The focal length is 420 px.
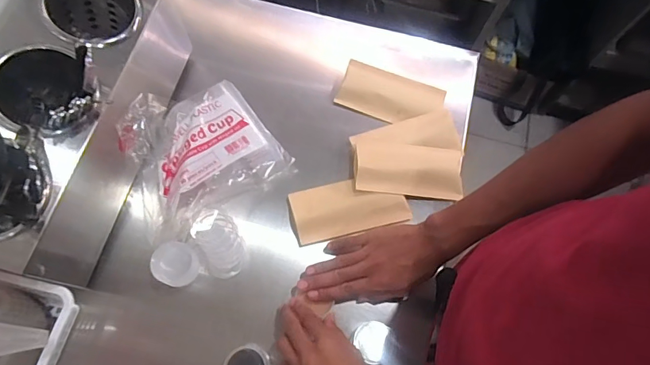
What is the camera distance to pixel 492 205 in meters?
0.461

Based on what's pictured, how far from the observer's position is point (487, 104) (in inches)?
59.17

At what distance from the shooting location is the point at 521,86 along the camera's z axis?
1407mm

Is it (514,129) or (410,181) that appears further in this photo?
(514,129)

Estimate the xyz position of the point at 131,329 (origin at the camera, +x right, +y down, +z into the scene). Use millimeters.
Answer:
(-328, 250, 716)

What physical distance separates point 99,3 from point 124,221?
0.322m

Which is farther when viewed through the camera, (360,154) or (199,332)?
(199,332)

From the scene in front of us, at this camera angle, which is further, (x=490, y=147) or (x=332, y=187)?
(x=490, y=147)

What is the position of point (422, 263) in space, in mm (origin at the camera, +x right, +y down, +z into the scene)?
(115, 96, 497)

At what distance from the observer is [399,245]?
0.509 metres

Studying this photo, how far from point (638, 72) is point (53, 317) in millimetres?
1524

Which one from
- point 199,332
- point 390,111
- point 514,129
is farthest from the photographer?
point 514,129

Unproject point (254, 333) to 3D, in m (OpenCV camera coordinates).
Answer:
(-0.131, 0.282, 0.787)

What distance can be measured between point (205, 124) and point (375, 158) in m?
0.238

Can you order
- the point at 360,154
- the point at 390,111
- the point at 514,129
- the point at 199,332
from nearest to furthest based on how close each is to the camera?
1. the point at 360,154
2. the point at 390,111
3. the point at 199,332
4. the point at 514,129

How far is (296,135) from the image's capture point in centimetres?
79.4

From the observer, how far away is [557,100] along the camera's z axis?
4.754 feet

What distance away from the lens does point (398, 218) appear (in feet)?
1.939

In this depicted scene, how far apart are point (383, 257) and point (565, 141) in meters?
0.234

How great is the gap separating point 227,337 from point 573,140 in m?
0.642

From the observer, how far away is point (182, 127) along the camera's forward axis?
577 millimetres

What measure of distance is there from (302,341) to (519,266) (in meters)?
0.253

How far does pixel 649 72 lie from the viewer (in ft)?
4.022
